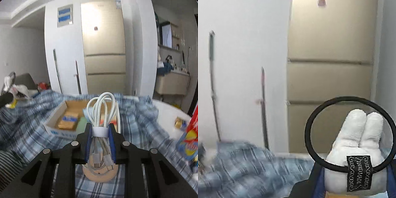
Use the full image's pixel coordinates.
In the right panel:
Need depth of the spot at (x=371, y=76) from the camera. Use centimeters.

Approx. 120.3 cm.

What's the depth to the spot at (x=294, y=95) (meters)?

Approx. 1.236 m.

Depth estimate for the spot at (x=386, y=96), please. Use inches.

Approx. 60.8 in.

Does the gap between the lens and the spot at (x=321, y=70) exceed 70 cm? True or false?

True.

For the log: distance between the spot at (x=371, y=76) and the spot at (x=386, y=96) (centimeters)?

Approx. 44.4 cm.

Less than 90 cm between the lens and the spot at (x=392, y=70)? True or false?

False.

